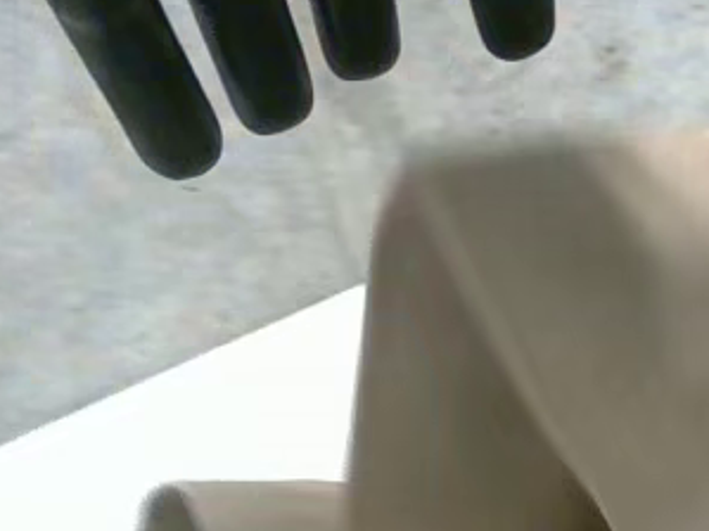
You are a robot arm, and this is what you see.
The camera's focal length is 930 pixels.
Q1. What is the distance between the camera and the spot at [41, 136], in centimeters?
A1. 49.5 centimeters.

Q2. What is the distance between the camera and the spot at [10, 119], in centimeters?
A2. 48.9 centimeters.

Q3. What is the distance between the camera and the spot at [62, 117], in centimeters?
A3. 49.7 centimeters.

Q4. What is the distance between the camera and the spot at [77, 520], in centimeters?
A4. 35.7 centimeters.

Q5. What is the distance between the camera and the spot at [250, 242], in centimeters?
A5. 53.8 centimeters.

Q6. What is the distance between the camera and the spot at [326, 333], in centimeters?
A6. 48.0 centimeters.

